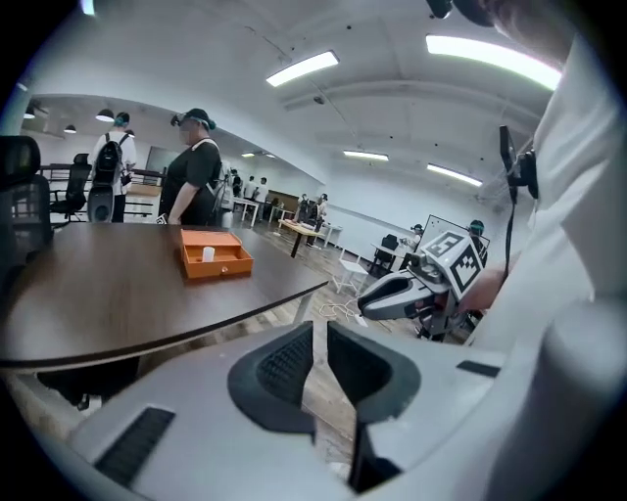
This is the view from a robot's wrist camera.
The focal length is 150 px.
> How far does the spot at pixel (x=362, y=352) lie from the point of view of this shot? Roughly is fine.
74 mm.
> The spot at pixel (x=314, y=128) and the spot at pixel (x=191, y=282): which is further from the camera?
The spot at pixel (x=314, y=128).
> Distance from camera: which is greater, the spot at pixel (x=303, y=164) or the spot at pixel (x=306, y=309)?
The spot at pixel (x=303, y=164).
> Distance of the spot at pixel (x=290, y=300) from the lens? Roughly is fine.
547 mm.
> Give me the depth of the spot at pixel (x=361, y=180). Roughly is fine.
4996 mm.
